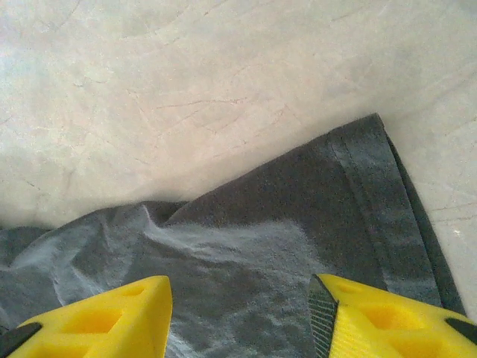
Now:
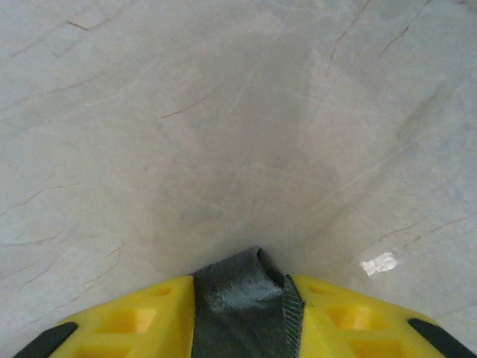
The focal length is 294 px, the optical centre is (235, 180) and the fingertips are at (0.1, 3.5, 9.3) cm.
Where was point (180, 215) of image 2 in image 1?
[327, 89]
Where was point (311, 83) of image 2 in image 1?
out of view
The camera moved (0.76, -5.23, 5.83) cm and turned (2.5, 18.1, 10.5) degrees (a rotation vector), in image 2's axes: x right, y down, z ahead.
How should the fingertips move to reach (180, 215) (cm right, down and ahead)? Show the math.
Same point in image 1: (327, 89)
Lens distortion: small
With the camera's turn undone = (327, 89) rotated by (-2.5, -18.1, -10.5) degrees = (215, 100)
Disparity in y = 100 - 215 = -115 px
Pixels from centre = 100 - 180 = -80 px
Depth = (focal length · move down - pixels from centre · move ahead) / disparity = (294 · (-5.23) - (-80) · 5.83) / (-115) = (-1537.62 - (-466.4)) / (-115) = -1071.22 / (-115) = 9.3 cm
Right of the camera = (x - centre x) · depth / focal length = (180 - 235) · 9.3 / 294 = -1.7 cm
Down from the camera = (y - centre y) · depth / focal length = (215 - 180) · 9.3 / 294 = 1.1 cm
Offset = (right, down, depth) - fingertips = (-1.7, 1.1, 9.3) - (0.1, 3.5, 9.3) = (-1.8, -2.4, 0.0) cm
Is that point where the fingertips would close? no
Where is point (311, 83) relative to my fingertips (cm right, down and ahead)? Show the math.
Same point in image 1: out of view, so can't triangulate
Depth by eye ≈ 7.7 cm
Right of the camera = (x - centre x) · depth / focal length = (311 - 235) · 7.7 / 294 = 2.0 cm
Down from the camera = (y - centre y) · depth / focal length = (83 - 180) · 7.7 / 294 = -2.5 cm
Offset = (right, down, depth) - fingertips = (2.0, -2.5, 7.7) - (0.1, 3.5, 9.3) = (1.9, -6.0, -1.6) cm
Is that point where the fingertips would close? no
